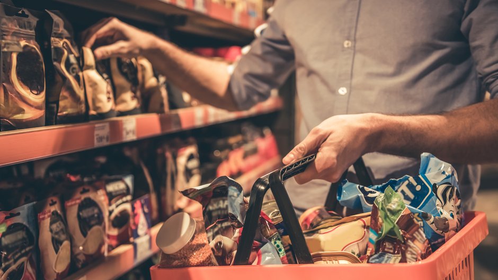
**Question:** which one is more distant the jar of spice or the coffee package located at x=62, y=72
**Answer:** the coffee package

**Question:** What distance is the grocery item in basket located at x=418, y=198 from the camera at?
**Answer:** 1132 mm

**Question:** Would you say the grocery item in basket located at x=418, y=198 is wider than 90 mm?
**Answer:** yep

**Question:** What's the length of the vector from the grocery item in basket located at x=418, y=198 to the plastic jar lid located at x=175, y=233?
**Answer:** 401 mm

